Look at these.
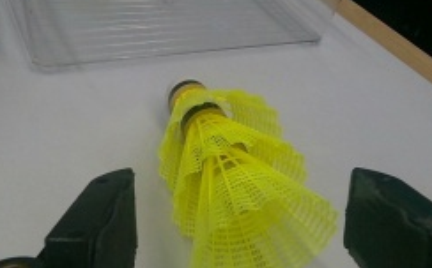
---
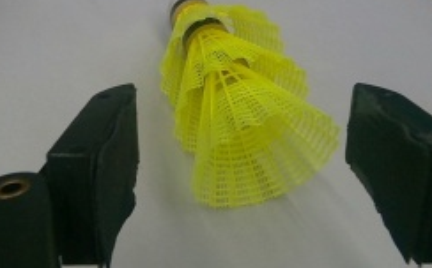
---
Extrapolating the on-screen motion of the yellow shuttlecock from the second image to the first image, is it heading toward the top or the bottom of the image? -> the bottom
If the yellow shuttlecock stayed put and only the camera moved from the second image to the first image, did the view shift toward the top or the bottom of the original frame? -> the top
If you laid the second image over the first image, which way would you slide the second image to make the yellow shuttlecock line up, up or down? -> down
